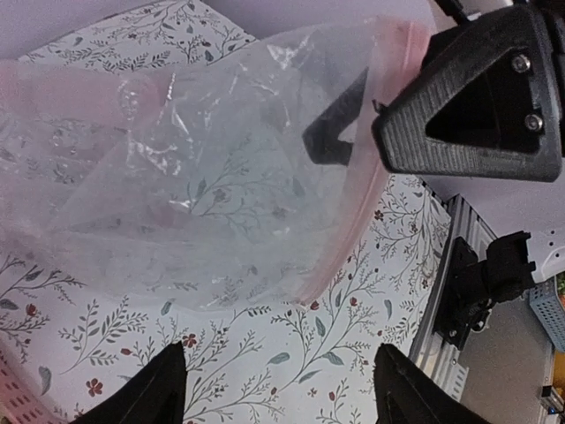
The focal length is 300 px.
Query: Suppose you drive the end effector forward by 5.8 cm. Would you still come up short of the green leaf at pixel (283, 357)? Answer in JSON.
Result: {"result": true}
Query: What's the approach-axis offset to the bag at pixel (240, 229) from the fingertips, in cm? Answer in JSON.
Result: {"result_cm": 22.7}
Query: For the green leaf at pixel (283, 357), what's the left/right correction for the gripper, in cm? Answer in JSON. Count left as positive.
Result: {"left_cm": -0.3}
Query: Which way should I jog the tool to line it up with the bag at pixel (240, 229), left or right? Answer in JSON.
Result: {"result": "left"}
